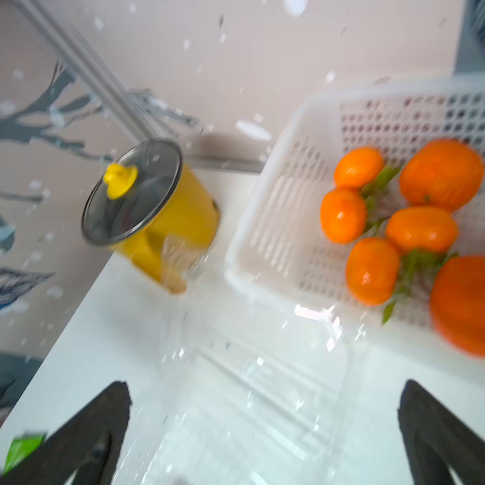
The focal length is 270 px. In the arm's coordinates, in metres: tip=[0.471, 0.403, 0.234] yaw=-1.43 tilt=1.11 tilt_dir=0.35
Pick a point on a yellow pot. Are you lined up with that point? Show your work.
Yellow pot: pixel (150, 210)
Going straight down, the gripper lands at: (352, 425)
Offset right in the image ≈ -0.190 m
Offset up in the image ≈ 0.206 m
Image right, in the arm's axes = (cos(yaw), sin(yaw)) = (cos(-1.43), sin(-1.43)) = (0.140, -0.990)
Image up, in the arm's axes = (-sin(yaw), cos(yaw)) = (0.990, 0.140)
Move = offset right × image right + offset up × image up = -0.190 × (0.140, -0.990) + 0.206 × (0.990, 0.140) = (0.177, 0.217) m
Target = tip + move = (0.471, 0.403) + (0.177, 0.217) = (0.648, 0.620) m
Length of the move = √(0.177² + 0.217²) = 0.280 m
Lined up (within 0.02 m)? 0.280 ≥ 0.02, so no
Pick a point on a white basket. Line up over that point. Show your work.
White basket: pixel (465, 108)
Going straight down, the gripper lands at: (352, 425)
Offset right in the image ≈ 0.171 m
Offset up in the image ≈ 0.256 m
Image right, in the arm's axes = (cos(yaw), sin(yaw)) = (cos(-1.43), sin(-1.43)) = (0.140, -0.990)
Image up, in the arm's axes = (-sin(yaw), cos(yaw)) = (0.990, 0.140)
Move = offset right × image right + offset up × image up = 0.171 × (0.140, -0.990) + 0.256 × (0.990, 0.140) = (0.277, -0.133) m
Target = tip + move = (0.471, 0.403) + (0.277, -0.133) = (0.748, 0.270) m
Length of the move = √(0.277² + (-0.133)²) = 0.307 m
Lined up to begin with (within 0.02 m)? 0.307 ≥ 0.02, so no
